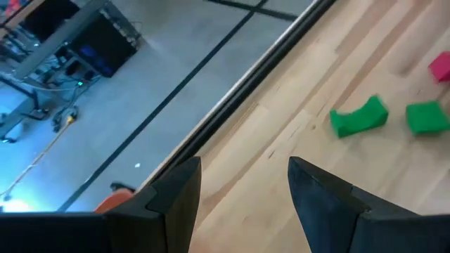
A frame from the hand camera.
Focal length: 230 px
> Once the image is turned upside down by a half-turn rotation, is the green block near (368, 118) on the left or right of the red block near (436, 67)?
right
> A stop to keep the red block near (436, 67) from being dragged toward the gripper should go on which side of the red block near (436, 67), left or right, in the camera's view?
left
